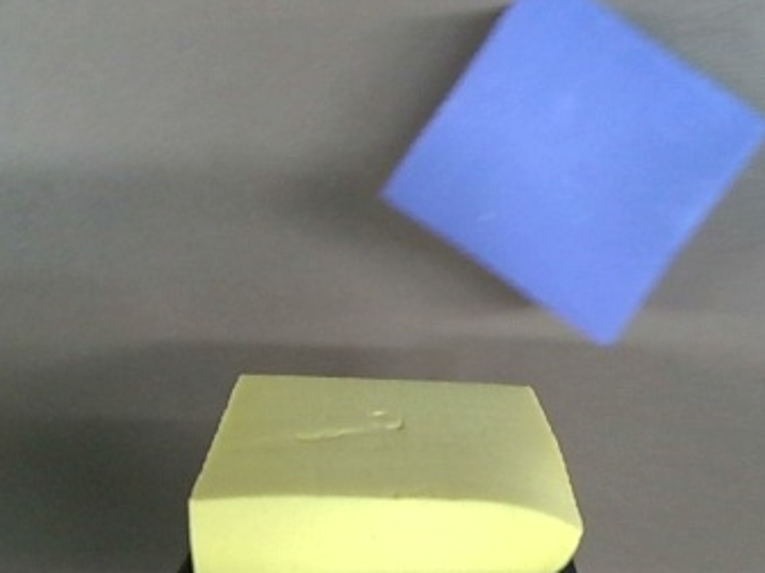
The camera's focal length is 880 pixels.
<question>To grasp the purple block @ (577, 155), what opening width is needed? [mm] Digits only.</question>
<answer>60</answer>
